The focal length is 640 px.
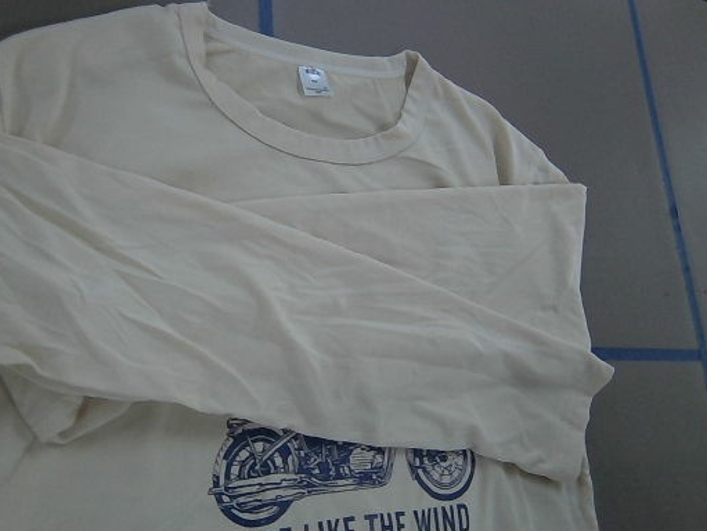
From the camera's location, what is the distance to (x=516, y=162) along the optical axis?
503 mm

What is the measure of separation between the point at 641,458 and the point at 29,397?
431 mm

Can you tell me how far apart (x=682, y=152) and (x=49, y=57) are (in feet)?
1.855

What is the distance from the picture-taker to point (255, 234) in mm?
376

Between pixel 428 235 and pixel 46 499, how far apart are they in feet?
0.913

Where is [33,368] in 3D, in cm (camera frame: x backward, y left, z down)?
(-27.6, 14.0, 4.5)

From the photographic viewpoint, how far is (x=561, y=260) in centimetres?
49.0

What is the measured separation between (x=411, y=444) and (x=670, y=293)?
0.305m

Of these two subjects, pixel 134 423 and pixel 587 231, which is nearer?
pixel 134 423

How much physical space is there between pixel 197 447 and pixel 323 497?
79 millimetres

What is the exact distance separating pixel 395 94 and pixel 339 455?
0.836ft

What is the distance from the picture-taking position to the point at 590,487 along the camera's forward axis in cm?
46.1

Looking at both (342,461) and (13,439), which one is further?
(342,461)

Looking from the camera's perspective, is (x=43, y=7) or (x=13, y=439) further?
(x=43, y=7)

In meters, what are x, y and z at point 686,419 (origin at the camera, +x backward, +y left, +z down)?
(-0.537, -0.270, 0.125)

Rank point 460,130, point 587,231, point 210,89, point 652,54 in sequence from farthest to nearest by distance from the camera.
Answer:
point 652,54
point 587,231
point 460,130
point 210,89

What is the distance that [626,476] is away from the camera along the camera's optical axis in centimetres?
48.5

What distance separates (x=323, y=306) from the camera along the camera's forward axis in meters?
0.383

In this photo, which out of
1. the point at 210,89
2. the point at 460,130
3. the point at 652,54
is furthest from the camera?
the point at 652,54

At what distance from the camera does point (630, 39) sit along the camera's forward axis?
0.645 metres

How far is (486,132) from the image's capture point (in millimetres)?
504

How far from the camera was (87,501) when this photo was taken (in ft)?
0.977

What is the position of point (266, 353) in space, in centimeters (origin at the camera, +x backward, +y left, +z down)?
(-35.5, 4.8, 4.9)
